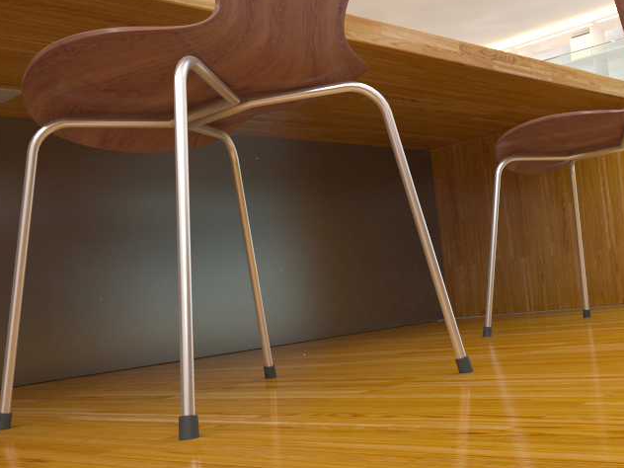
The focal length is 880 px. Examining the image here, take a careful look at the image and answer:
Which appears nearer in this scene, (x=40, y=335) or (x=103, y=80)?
(x=103, y=80)

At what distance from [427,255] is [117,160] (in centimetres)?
118

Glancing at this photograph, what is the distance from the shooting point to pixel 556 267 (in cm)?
255

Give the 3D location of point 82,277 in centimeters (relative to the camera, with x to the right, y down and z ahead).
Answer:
(-50, 10, 195)

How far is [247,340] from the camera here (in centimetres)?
225

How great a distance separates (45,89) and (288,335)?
4.64ft

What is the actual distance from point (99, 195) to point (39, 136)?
3.17ft

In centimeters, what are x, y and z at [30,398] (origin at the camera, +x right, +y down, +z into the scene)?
(-46, 27, 146)

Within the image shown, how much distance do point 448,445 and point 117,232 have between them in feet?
5.10

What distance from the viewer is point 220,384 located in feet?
4.25

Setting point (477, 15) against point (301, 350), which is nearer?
point (301, 350)

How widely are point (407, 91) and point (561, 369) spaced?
1148 millimetres

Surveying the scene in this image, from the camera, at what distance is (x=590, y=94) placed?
87.6 inches

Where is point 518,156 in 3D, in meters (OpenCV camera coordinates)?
(0.42, -0.16, 1.74)

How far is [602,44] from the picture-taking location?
2.54m

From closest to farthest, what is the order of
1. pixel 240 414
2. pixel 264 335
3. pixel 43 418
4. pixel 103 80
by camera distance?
pixel 240 414, pixel 103 80, pixel 43 418, pixel 264 335

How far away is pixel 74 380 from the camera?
71.3 inches

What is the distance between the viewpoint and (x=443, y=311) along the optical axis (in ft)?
3.44

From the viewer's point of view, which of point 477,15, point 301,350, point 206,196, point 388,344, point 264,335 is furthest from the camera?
point 477,15

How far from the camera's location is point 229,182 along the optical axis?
2.28 metres

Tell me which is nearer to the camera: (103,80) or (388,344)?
(103,80)

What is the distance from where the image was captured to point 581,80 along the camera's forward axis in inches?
84.6

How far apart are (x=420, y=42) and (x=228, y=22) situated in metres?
0.86
